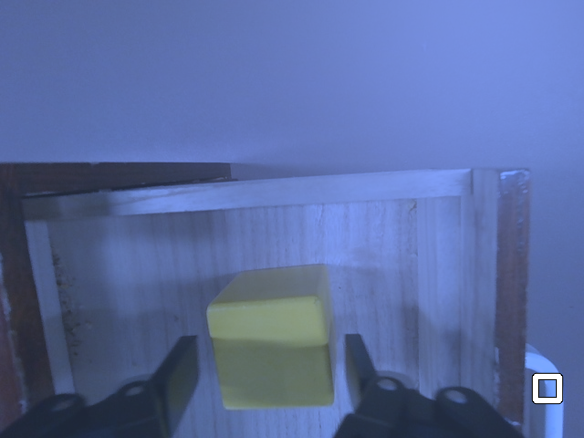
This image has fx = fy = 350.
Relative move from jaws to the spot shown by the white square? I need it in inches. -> right 4.7 in; down 0.4 in; back 0.7 in
